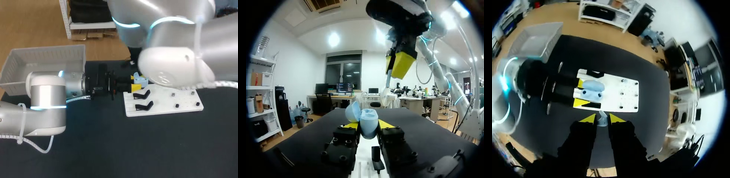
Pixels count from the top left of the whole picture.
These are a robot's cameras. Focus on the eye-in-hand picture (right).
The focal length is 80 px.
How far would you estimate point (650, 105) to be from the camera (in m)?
0.391

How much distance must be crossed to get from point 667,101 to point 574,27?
1979 millimetres

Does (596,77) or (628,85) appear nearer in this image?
(596,77)

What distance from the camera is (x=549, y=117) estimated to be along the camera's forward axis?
0.236 m

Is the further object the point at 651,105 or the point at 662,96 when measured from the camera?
the point at 662,96

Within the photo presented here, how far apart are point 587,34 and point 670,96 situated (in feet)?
8.905

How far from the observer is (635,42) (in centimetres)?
160.2

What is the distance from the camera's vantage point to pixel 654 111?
0.390m

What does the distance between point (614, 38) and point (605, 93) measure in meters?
1.538

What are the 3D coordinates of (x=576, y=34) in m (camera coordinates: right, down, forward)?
(-0.570, -1.026, 1.212)

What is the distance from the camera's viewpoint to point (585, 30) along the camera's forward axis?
4.255ft

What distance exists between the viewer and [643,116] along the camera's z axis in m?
0.361

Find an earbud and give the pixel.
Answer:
(602,123)

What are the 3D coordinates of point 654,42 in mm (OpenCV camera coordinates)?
(1347, -1223, 1631)

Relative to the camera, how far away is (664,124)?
403 mm

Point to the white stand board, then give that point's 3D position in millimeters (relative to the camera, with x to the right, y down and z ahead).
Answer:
[623, 97], at (78, 48, 344)

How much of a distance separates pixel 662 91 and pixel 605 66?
0.434m

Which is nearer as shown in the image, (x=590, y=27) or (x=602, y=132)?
(x=602, y=132)

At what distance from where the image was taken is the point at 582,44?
35.3 centimetres
